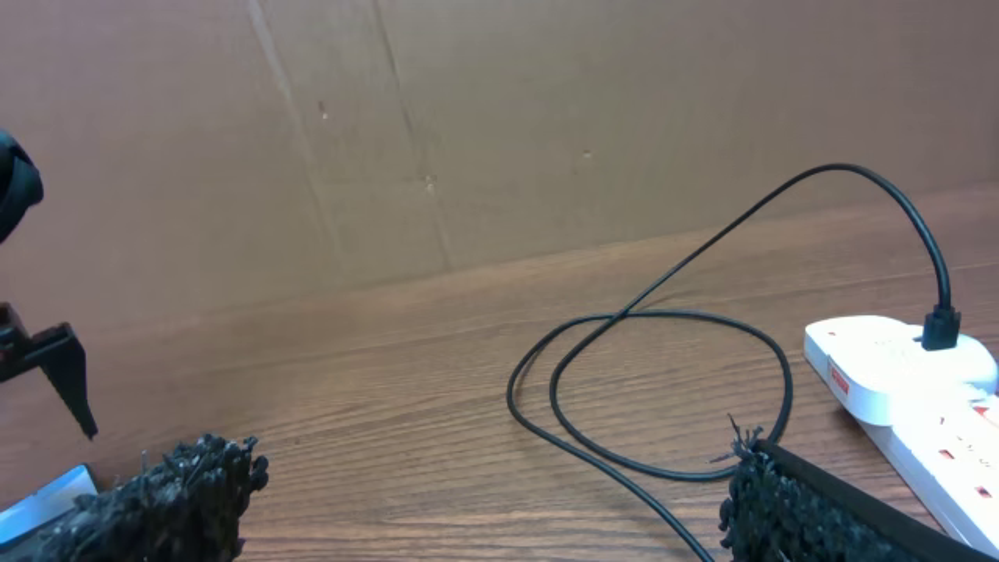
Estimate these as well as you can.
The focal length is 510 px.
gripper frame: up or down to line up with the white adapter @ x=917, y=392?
down

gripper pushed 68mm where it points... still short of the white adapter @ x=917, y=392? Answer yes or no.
Yes

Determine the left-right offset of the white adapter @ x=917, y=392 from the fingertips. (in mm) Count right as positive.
214

